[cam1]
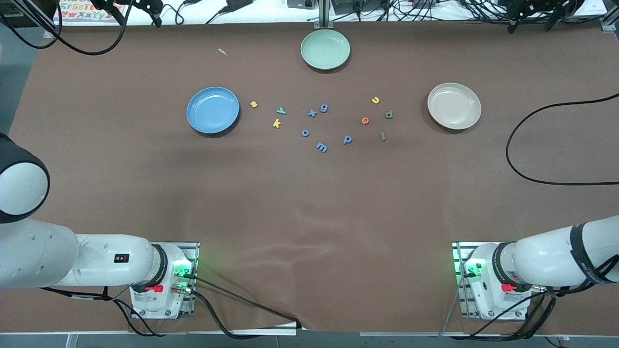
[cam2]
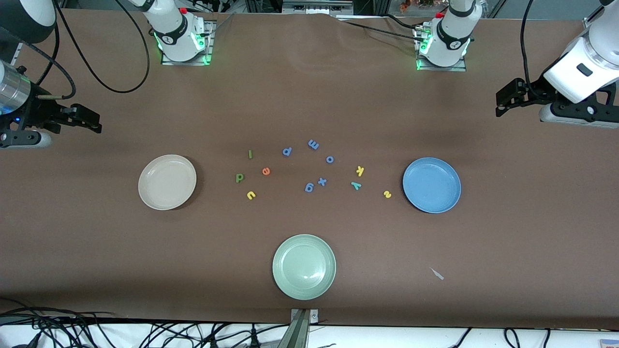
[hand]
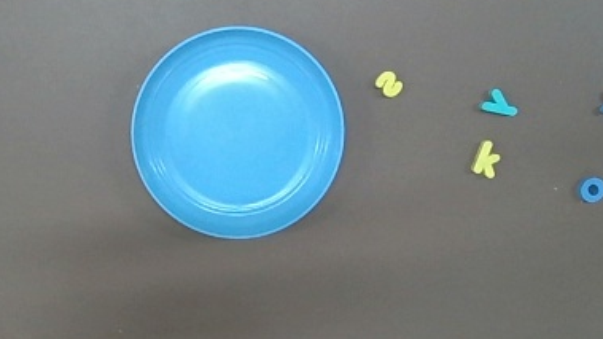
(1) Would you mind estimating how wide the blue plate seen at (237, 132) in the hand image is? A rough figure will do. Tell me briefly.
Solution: About 0.20 m, judging by the image.
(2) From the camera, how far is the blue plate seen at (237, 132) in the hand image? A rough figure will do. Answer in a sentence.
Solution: It's 0.59 m away.
